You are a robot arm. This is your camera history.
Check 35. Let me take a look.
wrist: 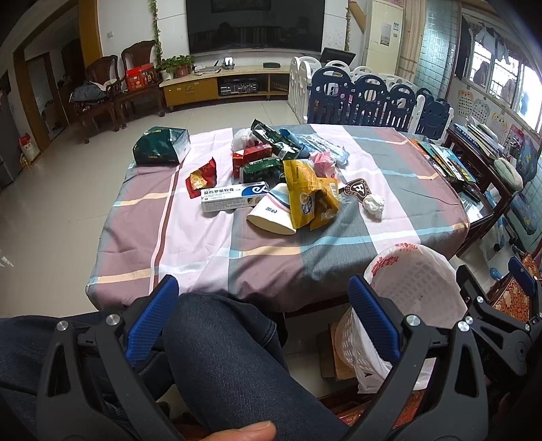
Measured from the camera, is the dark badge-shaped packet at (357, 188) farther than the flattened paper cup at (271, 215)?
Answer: Yep.
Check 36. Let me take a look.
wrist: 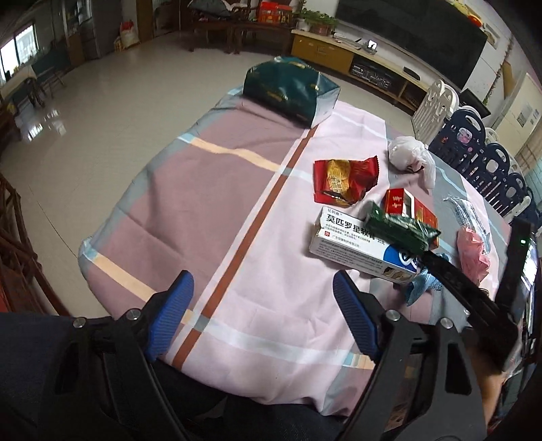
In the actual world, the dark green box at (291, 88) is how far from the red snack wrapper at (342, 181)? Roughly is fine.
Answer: Close to 18 cm.
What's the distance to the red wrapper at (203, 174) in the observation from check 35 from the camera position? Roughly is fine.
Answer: The depth is 44 cm.
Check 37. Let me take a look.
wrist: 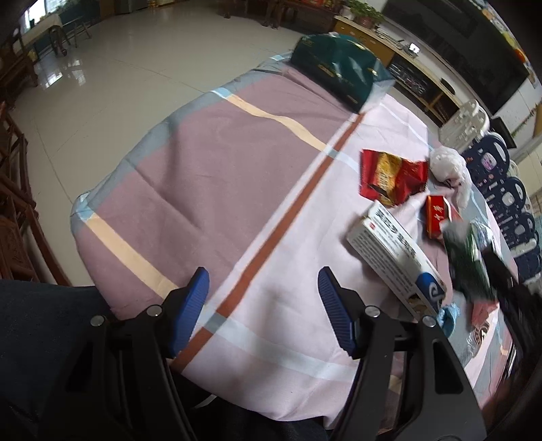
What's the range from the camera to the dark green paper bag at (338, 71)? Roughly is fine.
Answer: It's roughly 24 cm from the lens.
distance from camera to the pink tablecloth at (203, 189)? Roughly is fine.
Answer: Somewhere near 17 cm.
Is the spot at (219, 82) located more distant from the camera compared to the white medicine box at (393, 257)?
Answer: Yep.
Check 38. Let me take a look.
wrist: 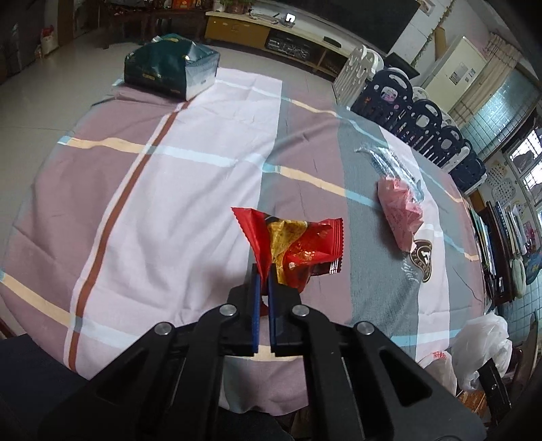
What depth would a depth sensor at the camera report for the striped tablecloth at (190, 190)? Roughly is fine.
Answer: 20 cm, roughly.
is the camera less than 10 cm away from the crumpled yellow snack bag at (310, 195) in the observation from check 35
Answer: Nope.
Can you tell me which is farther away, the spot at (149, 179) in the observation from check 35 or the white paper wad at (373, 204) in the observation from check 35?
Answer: The spot at (149, 179) in the observation from check 35 is more distant.
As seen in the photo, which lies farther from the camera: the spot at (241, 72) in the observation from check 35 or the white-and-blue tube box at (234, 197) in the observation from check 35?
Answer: The more distant is the spot at (241, 72) in the observation from check 35.
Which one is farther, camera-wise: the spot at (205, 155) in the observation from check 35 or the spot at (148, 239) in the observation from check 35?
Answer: I'd go with the spot at (205, 155) in the observation from check 35.
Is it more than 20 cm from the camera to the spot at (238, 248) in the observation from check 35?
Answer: Yep.
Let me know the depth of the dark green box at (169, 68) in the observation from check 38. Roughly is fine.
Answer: Maybe 23 cm.
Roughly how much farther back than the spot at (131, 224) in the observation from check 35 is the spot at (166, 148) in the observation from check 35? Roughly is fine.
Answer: The spot at (166, 148) in the observation from check 35 is farther by 11 cm.
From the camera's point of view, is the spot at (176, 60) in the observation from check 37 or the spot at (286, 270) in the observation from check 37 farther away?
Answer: The spot at (176, 60) in the observation from check 37 is farther.
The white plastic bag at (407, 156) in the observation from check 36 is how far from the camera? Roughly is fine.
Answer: The depth is 28 cm.
